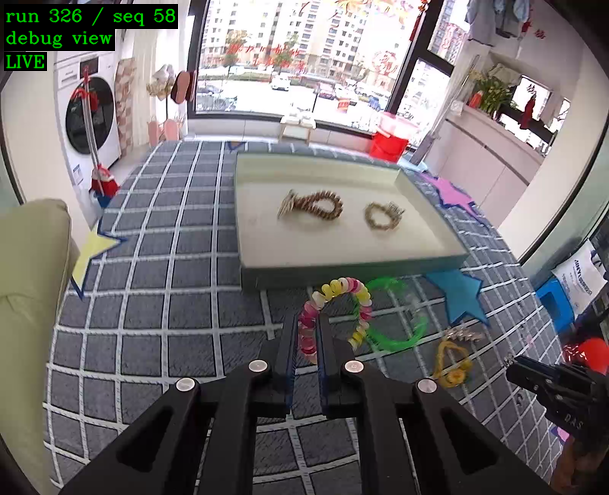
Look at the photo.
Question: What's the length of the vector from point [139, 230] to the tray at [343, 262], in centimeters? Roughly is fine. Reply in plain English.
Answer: Around 22cm, point to point.

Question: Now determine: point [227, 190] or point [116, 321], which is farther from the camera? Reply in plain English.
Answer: The more distant is point [227, 190].

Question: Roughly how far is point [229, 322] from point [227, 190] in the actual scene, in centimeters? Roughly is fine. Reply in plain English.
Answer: Estimated: 18cm.

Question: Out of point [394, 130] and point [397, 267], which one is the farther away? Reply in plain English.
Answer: Point [394, 130], it's more distant.

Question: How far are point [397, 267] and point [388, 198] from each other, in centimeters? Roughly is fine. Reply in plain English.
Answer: About 18cm apart.

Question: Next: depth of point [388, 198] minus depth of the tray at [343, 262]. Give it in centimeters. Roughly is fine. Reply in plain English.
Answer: The gap is 16cm.

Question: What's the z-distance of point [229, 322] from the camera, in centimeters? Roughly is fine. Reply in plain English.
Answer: 18cm from the camera.

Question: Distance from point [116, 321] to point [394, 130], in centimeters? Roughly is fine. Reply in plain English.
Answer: It's about 199cm.

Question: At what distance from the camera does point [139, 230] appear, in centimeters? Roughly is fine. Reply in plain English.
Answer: I'd estimate 21cm.

